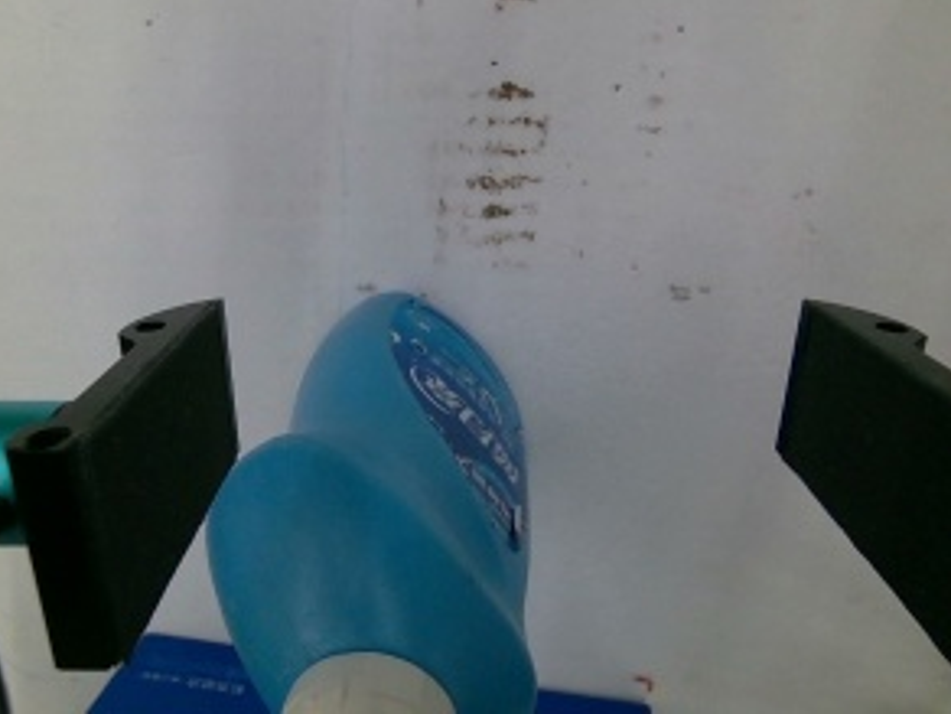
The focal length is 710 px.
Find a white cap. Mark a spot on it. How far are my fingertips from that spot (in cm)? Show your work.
Where the fingertips would meet: at (506, 369), depth ≈ 11.4 cm
White cap: at (363, 683), depth ≈ 12.1 cm
Ahead = object depth - fingertip depth = 12.1 - 11.4 = 0.7 cm
Right of the fingertips ≈ -2.4 cm
Down from the fingertips ≈ 5.4 cm
Distance = sqrt(ahead^2 + right^2 + down^2) = sqrt(0.7^2 + (-2.4)^2 + 5.4^2) = 6.0 cm
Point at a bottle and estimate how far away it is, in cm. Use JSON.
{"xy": [366, 529], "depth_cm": 13.9}
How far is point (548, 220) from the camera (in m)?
0.280
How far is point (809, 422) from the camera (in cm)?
10.3
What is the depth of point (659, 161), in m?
0.272
